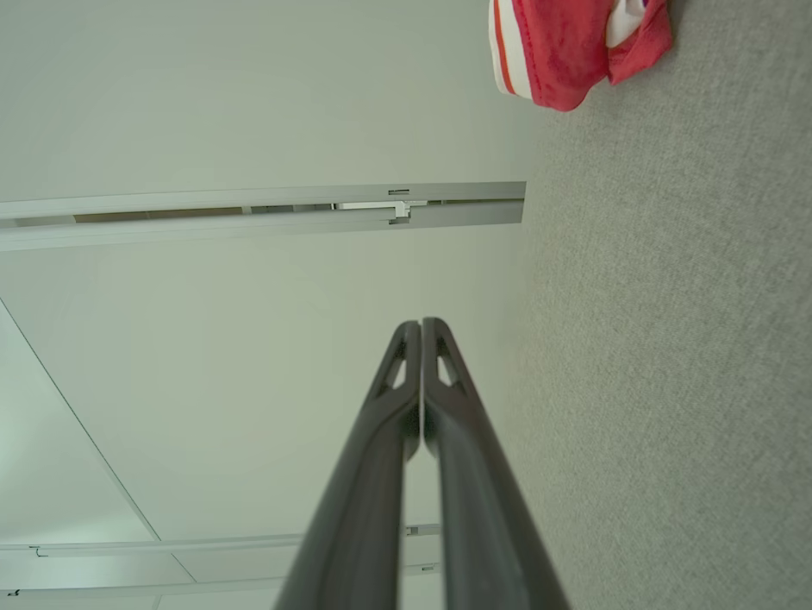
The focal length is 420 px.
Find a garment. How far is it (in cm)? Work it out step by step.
Location: (575, 40)
Edge pixels: (490, 50), (668, 50)
Apparent size = 668 − 490 = 178 px
Physical size ≈ 8.2 cm
Distance = focal length × physical size ÷ apparent size = 420 × 8.2 ÷ 178 = 19.3 cm
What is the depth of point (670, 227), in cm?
19.0
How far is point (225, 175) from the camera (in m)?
0.687
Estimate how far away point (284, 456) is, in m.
1.065
